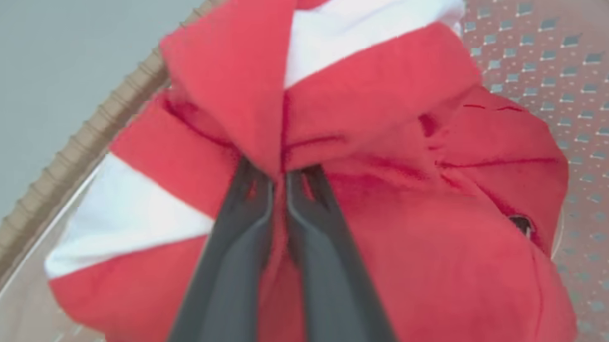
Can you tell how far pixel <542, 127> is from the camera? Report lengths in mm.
227 millimetres.

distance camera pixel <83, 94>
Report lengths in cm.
It's about 28.9 centimetres away.

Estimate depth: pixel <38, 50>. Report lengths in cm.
29.1 centimetres.

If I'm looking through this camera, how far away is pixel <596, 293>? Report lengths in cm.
Roughly 21.0 centimetres from the viewpoint.

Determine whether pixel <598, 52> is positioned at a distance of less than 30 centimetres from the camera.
Yes

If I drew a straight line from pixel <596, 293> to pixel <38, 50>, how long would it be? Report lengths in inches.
Just about 15.3 inches.

